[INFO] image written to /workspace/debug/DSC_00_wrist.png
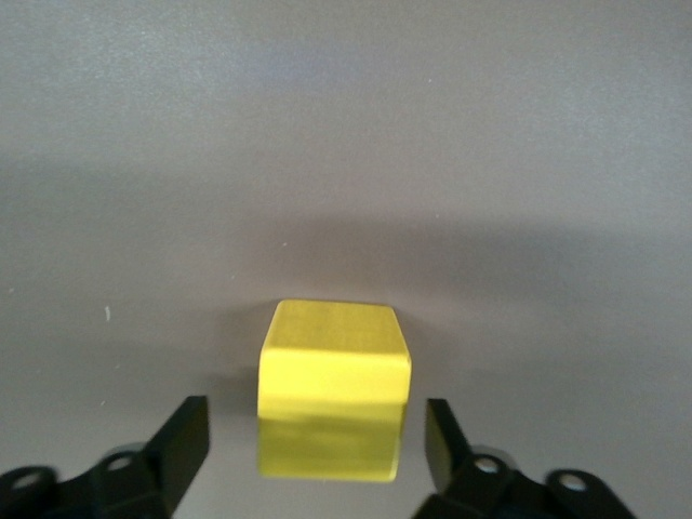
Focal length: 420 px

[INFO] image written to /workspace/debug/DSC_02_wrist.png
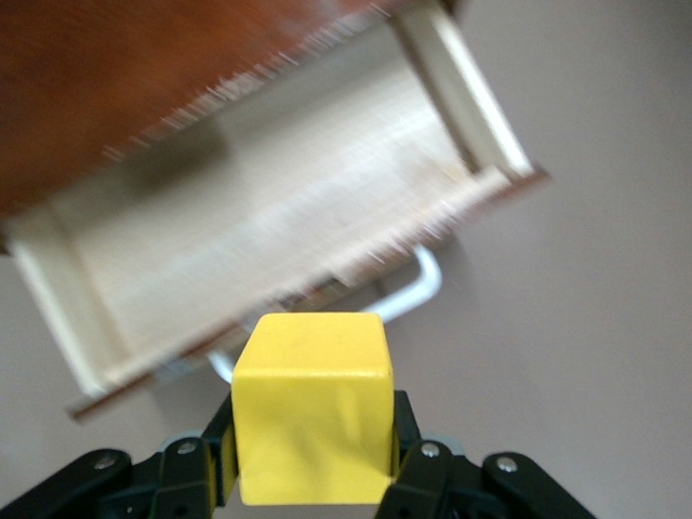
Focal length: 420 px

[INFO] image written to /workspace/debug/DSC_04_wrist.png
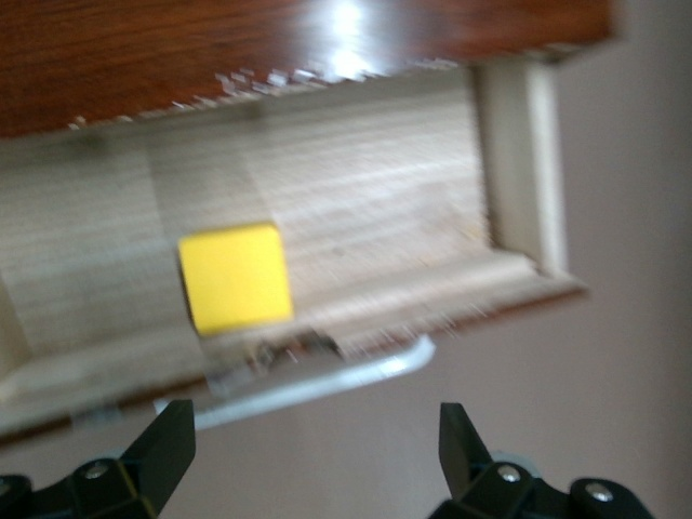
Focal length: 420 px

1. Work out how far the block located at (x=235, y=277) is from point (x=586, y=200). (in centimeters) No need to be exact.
38 cm
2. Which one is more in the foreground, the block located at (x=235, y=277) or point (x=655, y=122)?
the block located at (x=235, y=277)
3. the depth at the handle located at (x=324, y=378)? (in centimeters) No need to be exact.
25 cm
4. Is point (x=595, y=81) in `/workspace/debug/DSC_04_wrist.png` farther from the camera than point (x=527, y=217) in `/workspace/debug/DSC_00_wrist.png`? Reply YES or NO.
YES
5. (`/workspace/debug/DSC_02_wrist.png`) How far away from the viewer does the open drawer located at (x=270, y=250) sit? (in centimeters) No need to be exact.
32 cm
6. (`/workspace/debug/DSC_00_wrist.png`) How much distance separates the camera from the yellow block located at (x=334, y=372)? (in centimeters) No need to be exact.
14 cm
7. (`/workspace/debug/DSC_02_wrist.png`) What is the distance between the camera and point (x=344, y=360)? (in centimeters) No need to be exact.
14 cm
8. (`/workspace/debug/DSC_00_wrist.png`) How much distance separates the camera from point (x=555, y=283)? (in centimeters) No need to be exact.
18 cm
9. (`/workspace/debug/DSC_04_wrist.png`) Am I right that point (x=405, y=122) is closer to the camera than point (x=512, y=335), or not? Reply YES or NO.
YES
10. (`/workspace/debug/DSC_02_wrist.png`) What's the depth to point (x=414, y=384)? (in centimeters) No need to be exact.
43 cm
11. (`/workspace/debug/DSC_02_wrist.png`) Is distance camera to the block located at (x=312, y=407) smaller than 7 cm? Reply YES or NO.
NO
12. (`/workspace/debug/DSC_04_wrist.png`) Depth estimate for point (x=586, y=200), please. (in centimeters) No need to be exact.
44 cm
